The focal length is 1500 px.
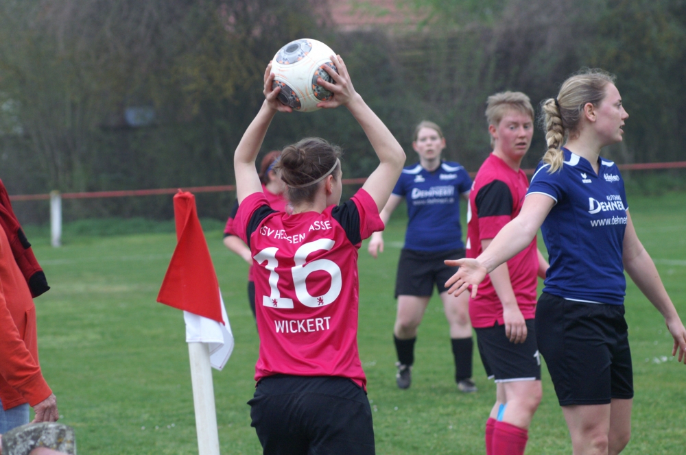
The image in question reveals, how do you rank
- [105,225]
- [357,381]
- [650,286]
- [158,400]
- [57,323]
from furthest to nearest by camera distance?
[105,225] → [57,323] → [158,400] → [650,286] → [357,381]

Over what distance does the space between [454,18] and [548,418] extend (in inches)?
1718

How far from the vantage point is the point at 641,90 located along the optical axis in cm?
5172

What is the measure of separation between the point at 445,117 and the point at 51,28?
46.2ft

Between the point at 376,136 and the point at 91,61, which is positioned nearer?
the point at 376,136

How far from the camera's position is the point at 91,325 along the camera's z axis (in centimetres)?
1898

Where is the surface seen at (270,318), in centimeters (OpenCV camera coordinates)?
(-27, 34, 565)

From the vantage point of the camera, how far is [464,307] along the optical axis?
42.1ft

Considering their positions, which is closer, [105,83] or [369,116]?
[369,116]

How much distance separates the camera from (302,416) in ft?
17.5

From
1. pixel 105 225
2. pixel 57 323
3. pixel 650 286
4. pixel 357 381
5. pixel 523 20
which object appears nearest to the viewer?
pixel 357 381

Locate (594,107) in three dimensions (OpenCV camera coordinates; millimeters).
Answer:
(1094, -524, 6547)

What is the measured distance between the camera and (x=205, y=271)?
677 cm

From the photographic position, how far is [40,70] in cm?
4525

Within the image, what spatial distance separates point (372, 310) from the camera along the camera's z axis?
19.7 meters

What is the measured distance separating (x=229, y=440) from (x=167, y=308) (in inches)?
431

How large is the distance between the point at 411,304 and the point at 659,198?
35.7 metres

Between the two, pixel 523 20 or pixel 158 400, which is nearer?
pixel 158 400

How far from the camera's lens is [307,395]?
532 centimetres

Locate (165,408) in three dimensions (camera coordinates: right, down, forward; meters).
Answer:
(-1.40, 1.43, 11.87)

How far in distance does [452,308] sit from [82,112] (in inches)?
1433

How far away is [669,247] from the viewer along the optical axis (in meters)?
29.0

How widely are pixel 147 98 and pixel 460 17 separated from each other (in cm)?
1231
